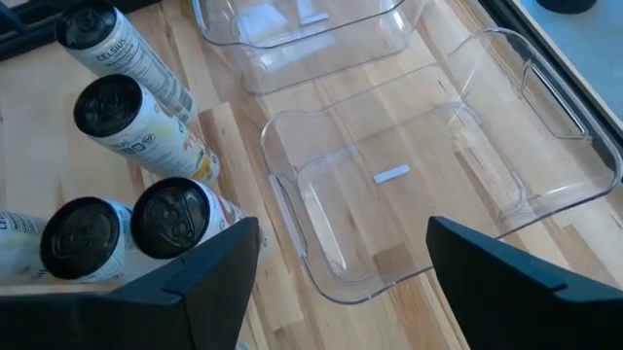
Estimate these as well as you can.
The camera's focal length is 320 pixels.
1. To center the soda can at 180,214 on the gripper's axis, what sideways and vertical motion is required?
10.0 cm left, then 4.1 cm down
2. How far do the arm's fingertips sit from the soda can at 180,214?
13.9 cm
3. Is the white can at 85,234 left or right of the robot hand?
left
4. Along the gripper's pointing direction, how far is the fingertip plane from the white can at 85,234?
8.4 cm
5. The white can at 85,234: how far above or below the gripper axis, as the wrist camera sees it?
5.4 cm down
